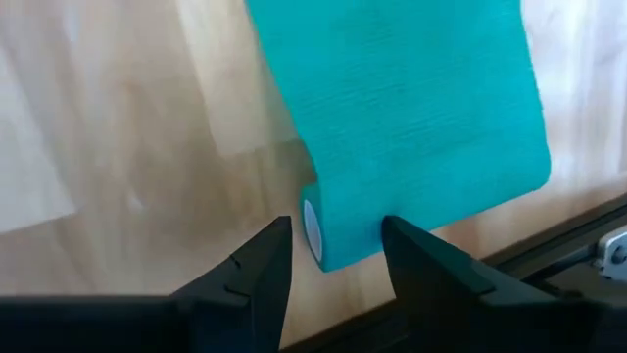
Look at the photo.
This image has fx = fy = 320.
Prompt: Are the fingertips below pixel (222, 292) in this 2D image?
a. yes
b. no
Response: b

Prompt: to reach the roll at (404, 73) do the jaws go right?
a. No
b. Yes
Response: b

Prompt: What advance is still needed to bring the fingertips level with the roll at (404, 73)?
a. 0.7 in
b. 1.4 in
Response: a

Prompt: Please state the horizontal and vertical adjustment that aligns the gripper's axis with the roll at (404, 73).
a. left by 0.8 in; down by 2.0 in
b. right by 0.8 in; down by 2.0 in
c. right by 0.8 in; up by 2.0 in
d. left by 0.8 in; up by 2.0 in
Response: c

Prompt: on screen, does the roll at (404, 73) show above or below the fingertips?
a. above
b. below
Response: a

